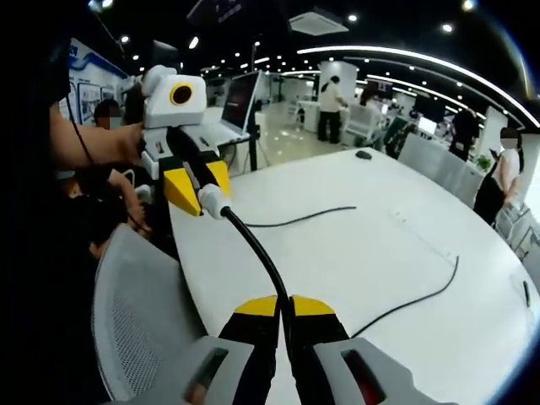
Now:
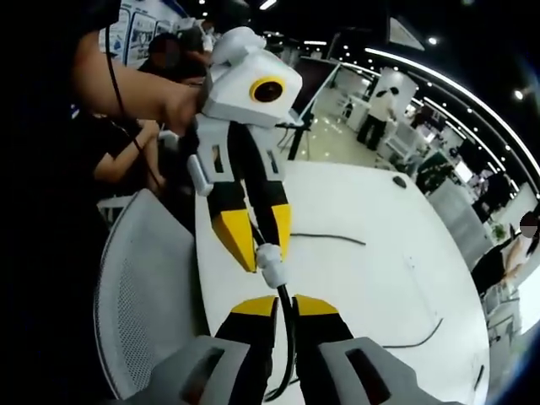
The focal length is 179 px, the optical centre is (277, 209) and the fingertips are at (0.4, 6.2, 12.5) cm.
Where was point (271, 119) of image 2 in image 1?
[194, 115]
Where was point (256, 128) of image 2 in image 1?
[187, 126]
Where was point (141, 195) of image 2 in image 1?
[120, 227]
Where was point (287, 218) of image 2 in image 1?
[222, 170]
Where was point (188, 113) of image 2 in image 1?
[137, 134]
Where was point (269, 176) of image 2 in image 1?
[202, 149]
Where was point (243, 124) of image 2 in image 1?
[176, 127]
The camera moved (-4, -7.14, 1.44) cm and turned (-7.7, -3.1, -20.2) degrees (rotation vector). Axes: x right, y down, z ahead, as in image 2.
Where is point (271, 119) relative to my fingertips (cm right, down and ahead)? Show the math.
Same point in image 1: (194, 115)
Lens distortion: too large to triangulate
Depth ≈ 15.0 cm
Right of the camera ≈ -0.6 cm
Down from the camera ≈ -8.3 cm
Offset = (right, down, depth) - fingertips = (-0.6, -8.3, 15.0) - (0.4, 6.2, 12.5) = (-1.0, -14.5, 2.5) cm
Would the fingertips close on that exact spot? no
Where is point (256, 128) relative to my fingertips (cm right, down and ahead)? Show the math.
Same point in image 1: (187, 126)
Lens distortion: too large to triangulate
Depth ≈ 15.6 cm
Right of the camera ≈ -2.0 cm
Down from the camera ≈ -7.7 cm
Offset = (right, down, depth) - fingertips = (-2.0, -7.7, 15.6) - (0.4, 6.2, 12.5) = (-2.4, -13.9, 3.1) cm
Would the fingertips close on that exact spot? no
